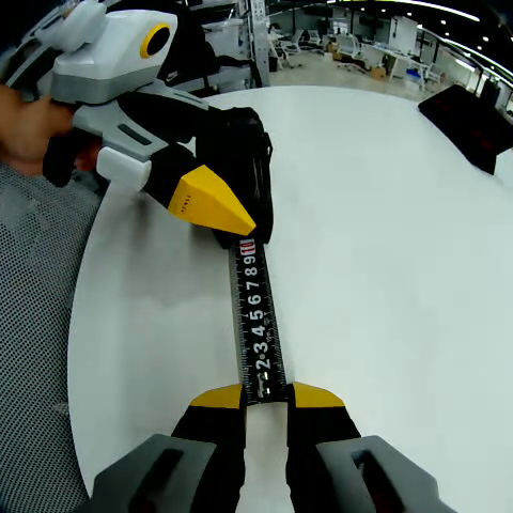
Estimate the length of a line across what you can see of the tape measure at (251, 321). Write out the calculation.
Actual span ≈ 2.2 cm
Edge pixels: (235, 324), (274, 318)
Span in the image = sqrt((274 - 235)^2 + (324 - 318)^2) = 39 px
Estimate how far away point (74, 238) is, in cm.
18.6
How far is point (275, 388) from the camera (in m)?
0.105
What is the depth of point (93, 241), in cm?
18.6
